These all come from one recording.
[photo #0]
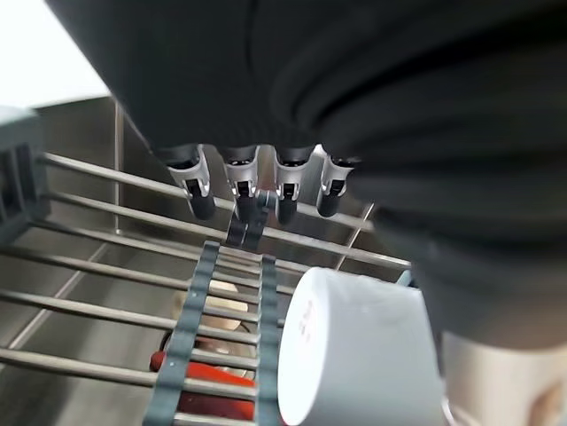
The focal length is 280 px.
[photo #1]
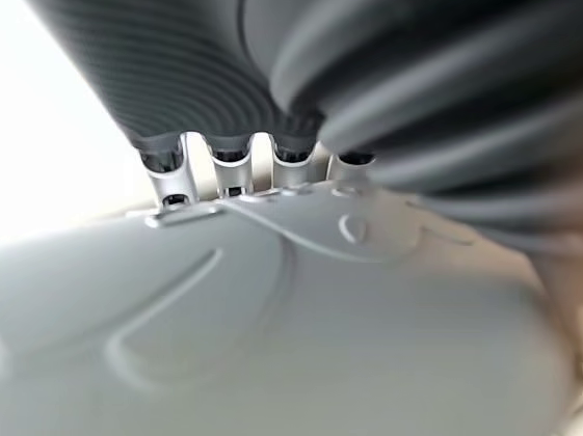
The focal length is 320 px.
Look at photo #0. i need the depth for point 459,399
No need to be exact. About 8cm
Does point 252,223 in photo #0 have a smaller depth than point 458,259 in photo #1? No
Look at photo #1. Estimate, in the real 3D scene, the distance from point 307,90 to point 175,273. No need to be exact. About 5cm
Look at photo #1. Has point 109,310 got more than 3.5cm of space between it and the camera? Yes
